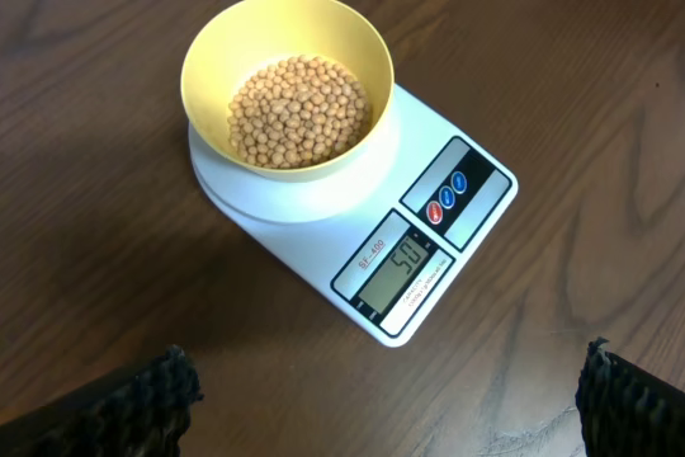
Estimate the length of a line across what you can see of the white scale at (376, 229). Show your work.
Actual size ≈ 15.0 cm
Opposite edges: (280, 258), (411, 95)
Size in the image = √((411 − 280)² + (258 − 95)²) = 209 px
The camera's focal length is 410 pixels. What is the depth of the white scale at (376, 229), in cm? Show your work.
Distance = focal length × actual size ÷ size in the image = 410 × 15.0 ÷ 209 = 29.4 cm
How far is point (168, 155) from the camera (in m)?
0.305
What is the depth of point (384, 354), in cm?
27.3
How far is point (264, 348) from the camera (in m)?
0.270
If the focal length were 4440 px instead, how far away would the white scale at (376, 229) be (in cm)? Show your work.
Distance = focal length × actual size ÷ size in the image = 4440 × 15.0 ÷ 209 = 318.7 cm
